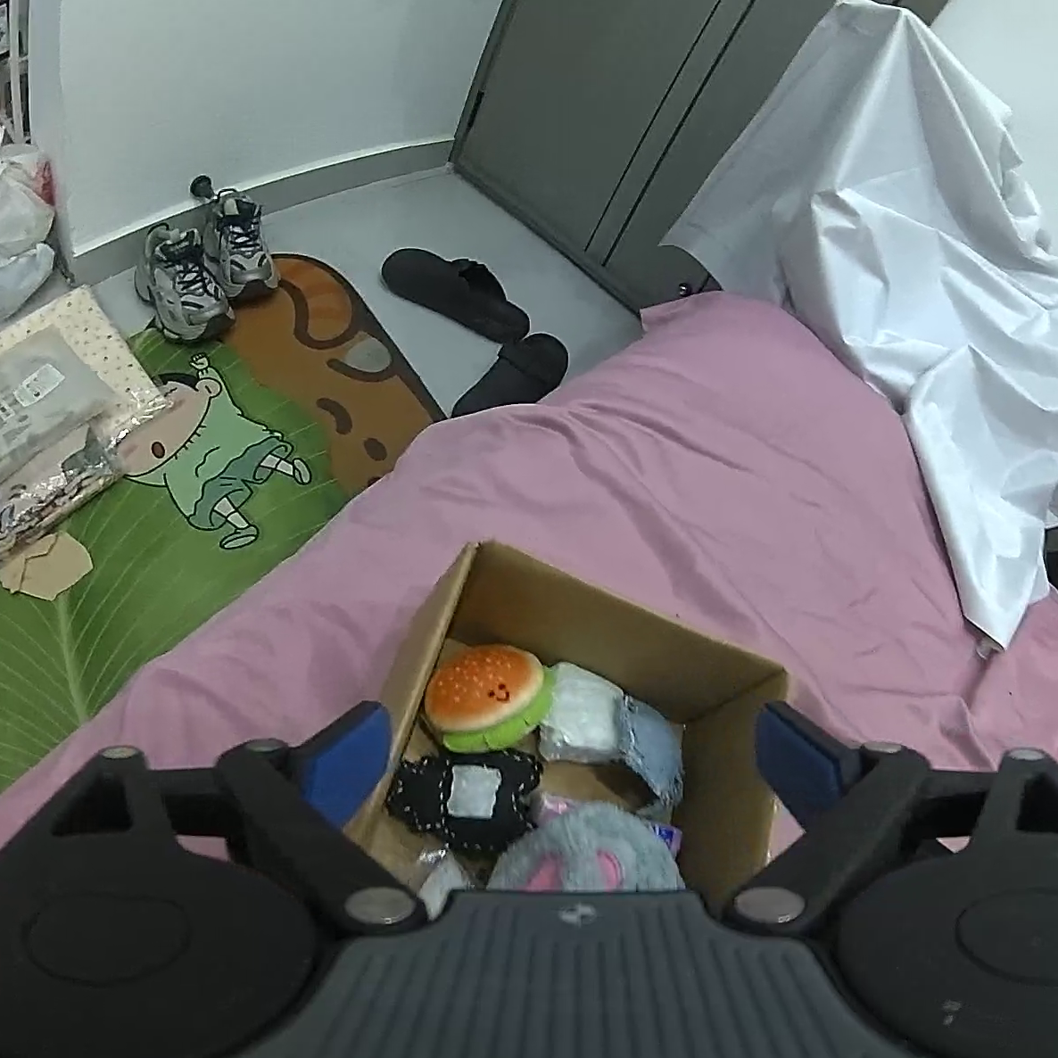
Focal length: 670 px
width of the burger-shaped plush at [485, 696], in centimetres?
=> 5.6 cm
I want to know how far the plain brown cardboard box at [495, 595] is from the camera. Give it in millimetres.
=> 285 mm
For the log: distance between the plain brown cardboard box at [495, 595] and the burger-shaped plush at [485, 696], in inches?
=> 1.7 in
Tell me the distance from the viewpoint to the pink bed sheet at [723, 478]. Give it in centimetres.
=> 45.2 cm
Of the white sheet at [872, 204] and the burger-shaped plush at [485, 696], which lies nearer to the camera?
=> the burger-shaped plush
